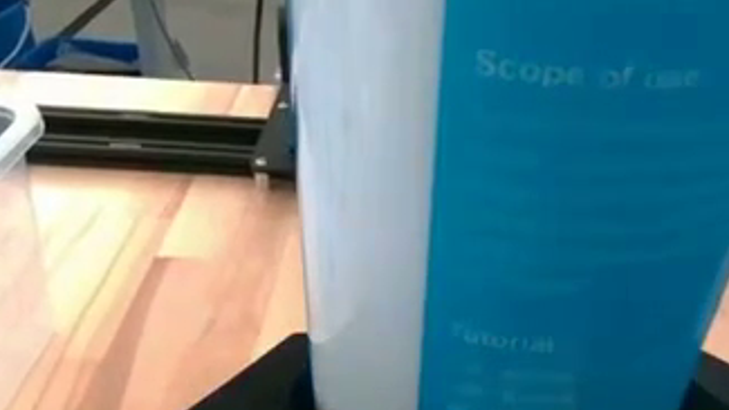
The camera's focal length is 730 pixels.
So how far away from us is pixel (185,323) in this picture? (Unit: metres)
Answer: Looks like 0.484 metres.
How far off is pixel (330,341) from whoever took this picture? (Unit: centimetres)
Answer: The camera is 7.9 centimetres from pixel (330,341).
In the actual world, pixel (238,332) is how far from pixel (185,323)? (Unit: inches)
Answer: The distance is about 1.5 inches.
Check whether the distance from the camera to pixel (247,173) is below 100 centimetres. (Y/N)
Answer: Y.
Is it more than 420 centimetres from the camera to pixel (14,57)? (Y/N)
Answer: N.
